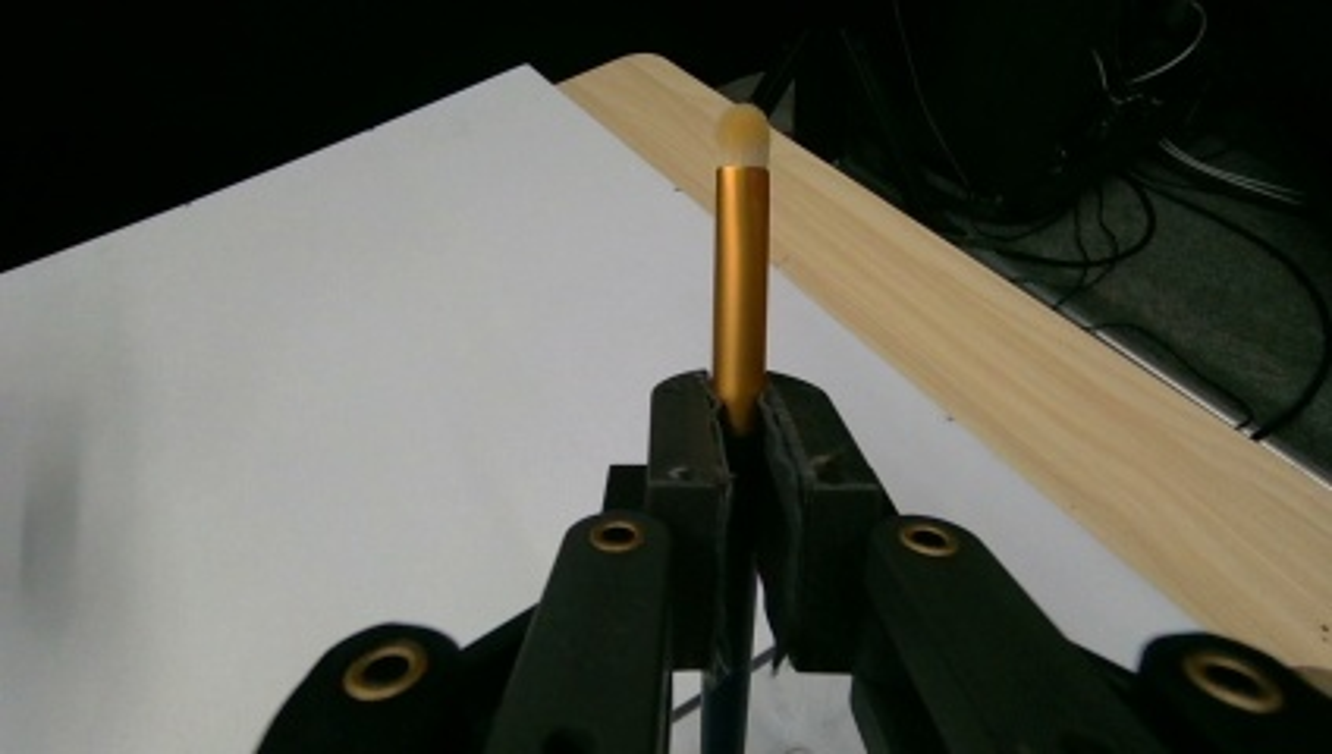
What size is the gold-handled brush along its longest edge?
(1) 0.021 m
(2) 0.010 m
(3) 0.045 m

(3) 0.045 m

